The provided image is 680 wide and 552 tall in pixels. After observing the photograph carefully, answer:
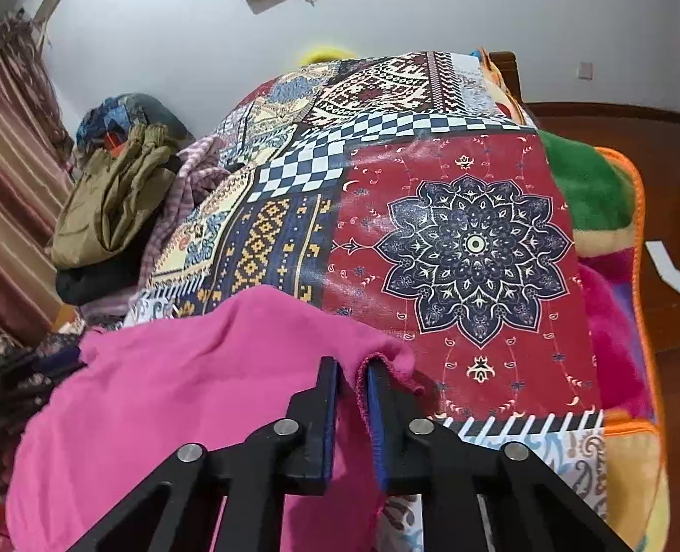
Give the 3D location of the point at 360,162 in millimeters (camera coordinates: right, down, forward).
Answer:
(17, -95, 246)

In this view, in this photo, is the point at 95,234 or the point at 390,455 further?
the point at 95,234

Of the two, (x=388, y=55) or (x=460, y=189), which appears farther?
(x=388, y=55)

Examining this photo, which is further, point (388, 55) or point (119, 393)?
point (388, 55)

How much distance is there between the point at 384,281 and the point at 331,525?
136 millimetres

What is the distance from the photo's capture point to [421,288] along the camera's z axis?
17.6cm

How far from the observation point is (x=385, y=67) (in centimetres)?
40.1

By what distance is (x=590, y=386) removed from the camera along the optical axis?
0.111m

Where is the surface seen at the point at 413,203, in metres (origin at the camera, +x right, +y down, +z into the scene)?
(0.051, -0.050, 0.206)

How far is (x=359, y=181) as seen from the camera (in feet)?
0.768

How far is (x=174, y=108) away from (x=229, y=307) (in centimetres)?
180.9

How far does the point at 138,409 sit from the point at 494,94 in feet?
1.657

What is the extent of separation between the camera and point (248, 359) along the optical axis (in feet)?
0.462

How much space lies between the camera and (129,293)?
317mm

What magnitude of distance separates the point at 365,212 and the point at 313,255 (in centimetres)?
4.9

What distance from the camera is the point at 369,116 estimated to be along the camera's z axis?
11.39 inches

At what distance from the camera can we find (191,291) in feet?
0.792

